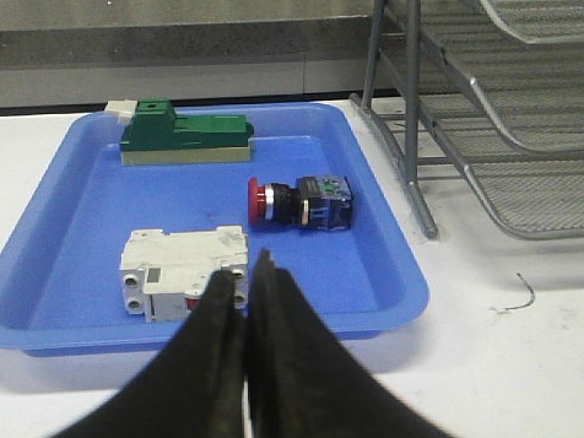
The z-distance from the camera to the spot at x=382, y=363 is 34.8 cm.
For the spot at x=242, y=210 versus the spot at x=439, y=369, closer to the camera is the spot at x=439, y=369.
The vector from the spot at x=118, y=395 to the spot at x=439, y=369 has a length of 29.5 cm.
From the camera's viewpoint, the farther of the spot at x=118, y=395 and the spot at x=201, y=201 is the spot at x=201, y=201.
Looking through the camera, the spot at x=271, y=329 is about 9.5 cm away.
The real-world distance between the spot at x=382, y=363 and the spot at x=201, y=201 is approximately 21.2 cm.
